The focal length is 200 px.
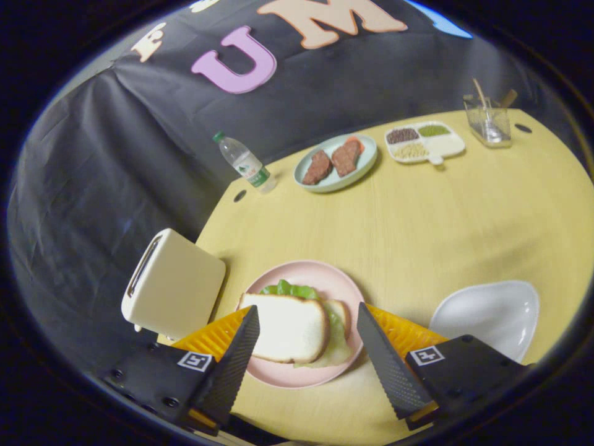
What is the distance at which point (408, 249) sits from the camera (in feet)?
0.77

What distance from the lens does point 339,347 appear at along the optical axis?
0.17 metres

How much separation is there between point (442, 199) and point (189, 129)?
0.92 m

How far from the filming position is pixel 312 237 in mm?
351

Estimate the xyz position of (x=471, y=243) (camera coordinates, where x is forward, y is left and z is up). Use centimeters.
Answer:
(18.3, -21.7, -2.6)

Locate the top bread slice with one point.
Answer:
(284,327)

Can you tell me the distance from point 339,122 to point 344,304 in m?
0.64

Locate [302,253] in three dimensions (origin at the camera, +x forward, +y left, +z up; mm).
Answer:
(339, -9, -59)

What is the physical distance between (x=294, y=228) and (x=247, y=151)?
27.8cm

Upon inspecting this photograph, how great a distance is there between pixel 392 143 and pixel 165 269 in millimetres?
530

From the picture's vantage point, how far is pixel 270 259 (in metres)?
0.37

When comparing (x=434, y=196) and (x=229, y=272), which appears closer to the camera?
(x=434, y=196)

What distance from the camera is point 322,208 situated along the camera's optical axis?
0.39m

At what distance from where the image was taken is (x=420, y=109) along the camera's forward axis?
17.54 inches

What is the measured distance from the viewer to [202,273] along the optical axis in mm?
359

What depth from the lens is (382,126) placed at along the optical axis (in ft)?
1.56

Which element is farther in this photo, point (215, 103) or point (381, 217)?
point (215, 103)
